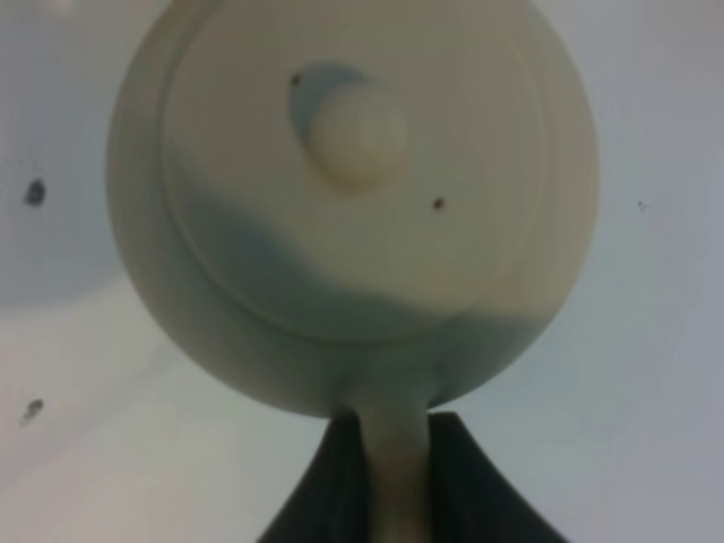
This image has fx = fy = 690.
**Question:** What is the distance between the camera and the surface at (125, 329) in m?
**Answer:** Roughly 0.239m.

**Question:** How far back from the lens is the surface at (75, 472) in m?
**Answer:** Roughly 0.251m.

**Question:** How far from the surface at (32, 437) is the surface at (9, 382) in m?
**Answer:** Roughly 0.027m.

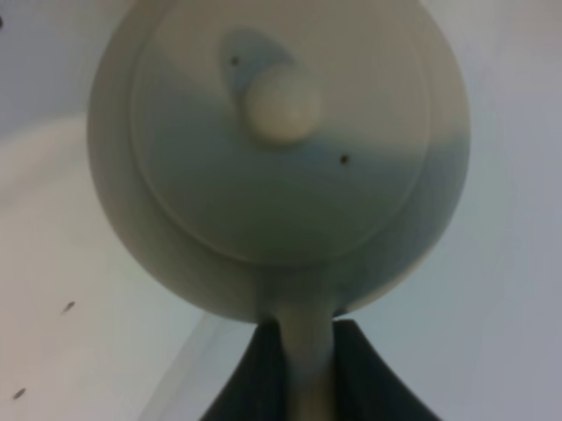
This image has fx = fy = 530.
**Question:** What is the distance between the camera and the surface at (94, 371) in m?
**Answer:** Roughly 0.398m.

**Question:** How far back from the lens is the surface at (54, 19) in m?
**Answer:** Roughly 0.184m.

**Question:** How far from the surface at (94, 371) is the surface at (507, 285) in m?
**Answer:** Roughly 0.337m.

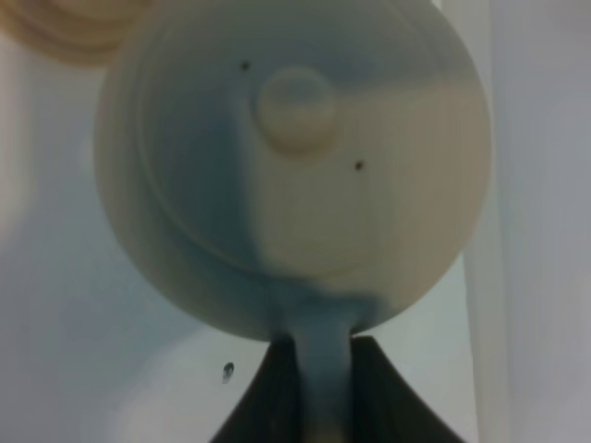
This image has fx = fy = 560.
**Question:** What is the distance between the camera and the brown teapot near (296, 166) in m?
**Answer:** Roughly 0.162m.

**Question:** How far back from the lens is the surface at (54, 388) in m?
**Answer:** Roughly 0.194m.

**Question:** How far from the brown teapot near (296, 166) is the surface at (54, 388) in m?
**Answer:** Roughly 0.115m.

